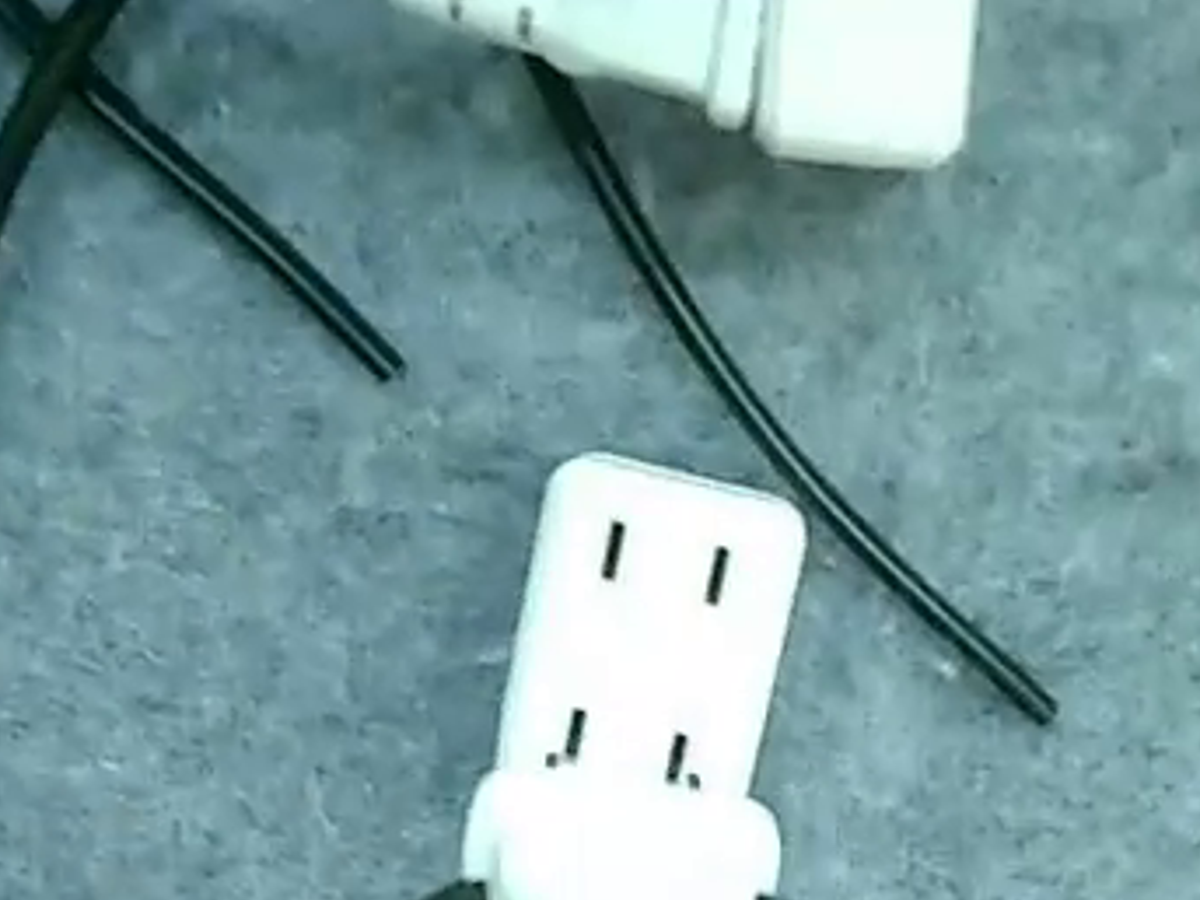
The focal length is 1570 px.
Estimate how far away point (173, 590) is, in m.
0.20
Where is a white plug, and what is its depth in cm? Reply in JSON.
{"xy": [624, 884], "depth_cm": 12.4}
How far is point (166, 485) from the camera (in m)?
0.20
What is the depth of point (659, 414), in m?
0.19
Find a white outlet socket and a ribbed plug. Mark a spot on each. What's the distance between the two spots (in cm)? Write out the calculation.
White outlet socket: at (659, 632), depth ≈ 17.2 cm
Ribbed plug: at (582, 26), depth ≈ 15.9 cm
Offset across the image ≈ 6.1 cm
Depth offset = 17.2 − 15.9 = 1.3 cm
Straight-line distance = √(offset across the image² + depth offset²) = √(6.1² + 1.3²) = 6.2 cm
